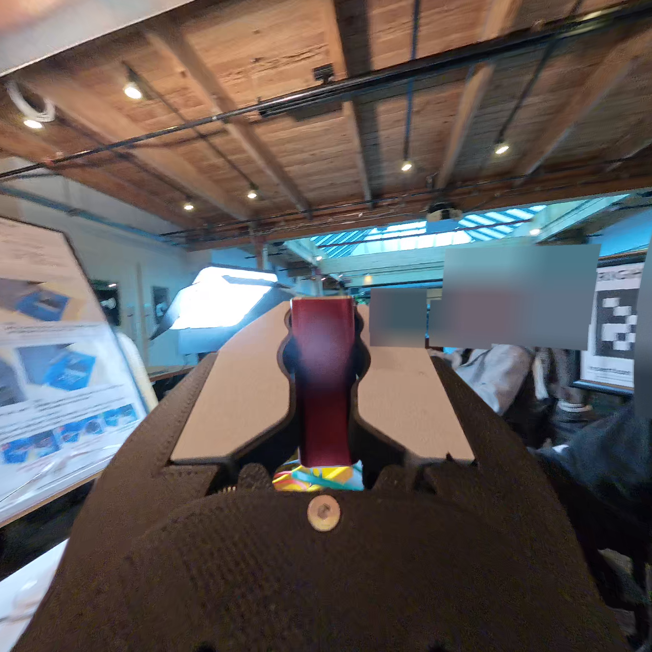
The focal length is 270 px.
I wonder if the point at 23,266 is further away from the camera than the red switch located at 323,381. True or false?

True.

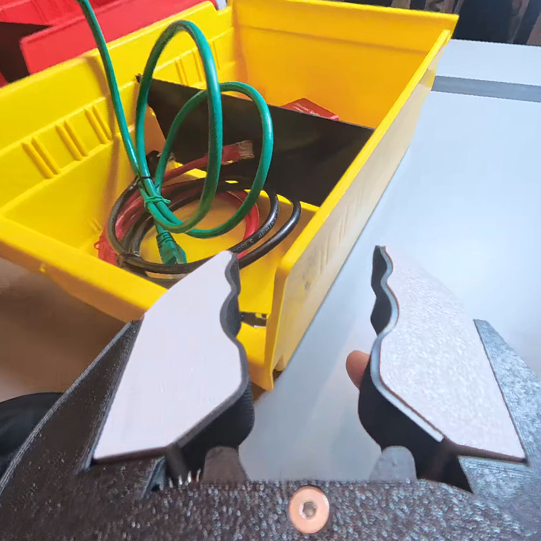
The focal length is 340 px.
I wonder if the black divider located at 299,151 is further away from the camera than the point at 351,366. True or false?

True.

